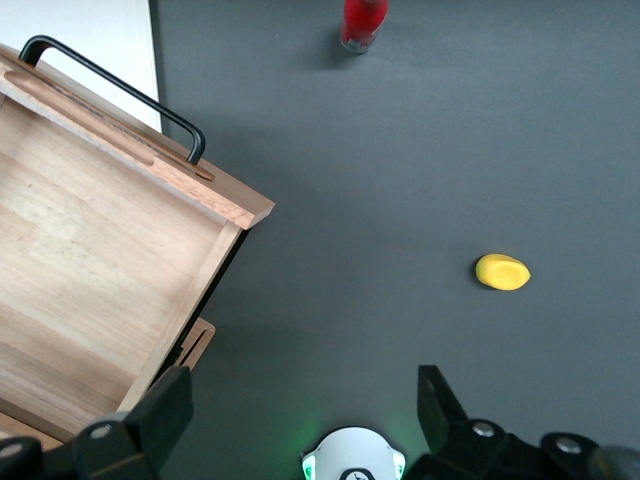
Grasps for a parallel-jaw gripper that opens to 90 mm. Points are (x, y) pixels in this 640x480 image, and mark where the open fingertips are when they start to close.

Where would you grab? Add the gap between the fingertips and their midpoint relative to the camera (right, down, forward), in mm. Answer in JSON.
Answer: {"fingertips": [[492, 246], [502, 292]], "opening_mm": 85, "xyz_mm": [290, 49, 642]}

